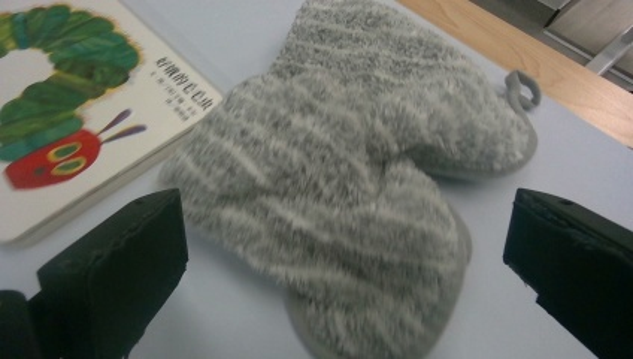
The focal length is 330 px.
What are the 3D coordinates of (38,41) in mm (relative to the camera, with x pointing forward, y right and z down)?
(201, -173, -86)

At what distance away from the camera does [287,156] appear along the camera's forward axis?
156mm

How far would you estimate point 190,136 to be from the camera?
16.7 cm

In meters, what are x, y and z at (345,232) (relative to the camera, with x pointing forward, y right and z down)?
(0.145, 0.013, 0.024)

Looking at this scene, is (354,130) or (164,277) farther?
(354,130)

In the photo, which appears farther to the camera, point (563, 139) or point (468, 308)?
point (563, 139)

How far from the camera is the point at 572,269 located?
0.068 m

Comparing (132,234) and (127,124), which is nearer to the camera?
(132,234)

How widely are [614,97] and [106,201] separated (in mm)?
374

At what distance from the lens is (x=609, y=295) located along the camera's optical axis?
0.062m

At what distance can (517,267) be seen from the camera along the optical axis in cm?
8.3

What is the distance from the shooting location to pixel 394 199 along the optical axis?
147 millimetres

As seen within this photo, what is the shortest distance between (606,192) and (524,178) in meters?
0.050

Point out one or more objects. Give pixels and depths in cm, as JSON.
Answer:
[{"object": "grey fuzzy mitten", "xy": [351, 172], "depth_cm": 15.4}, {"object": "cover", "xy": [81, 112], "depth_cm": 17.9}]

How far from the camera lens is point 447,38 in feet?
0.839

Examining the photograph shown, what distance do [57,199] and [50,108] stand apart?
2.33 inches

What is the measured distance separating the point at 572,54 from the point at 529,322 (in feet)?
5.283

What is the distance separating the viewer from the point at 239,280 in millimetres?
151
